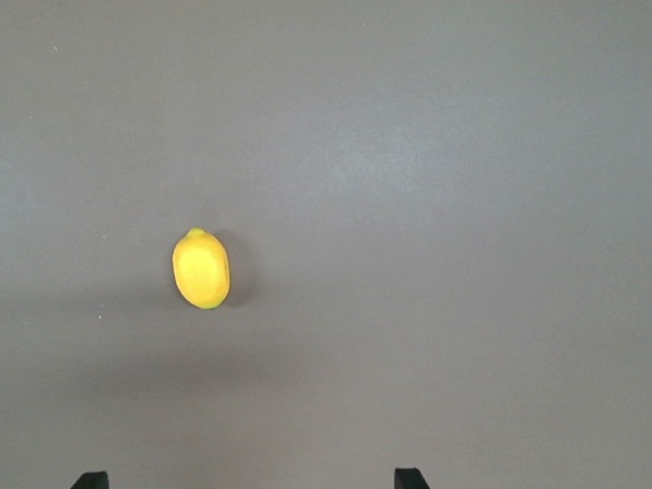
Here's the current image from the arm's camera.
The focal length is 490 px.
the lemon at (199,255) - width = 6.0 cm
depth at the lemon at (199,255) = 51.9 cm
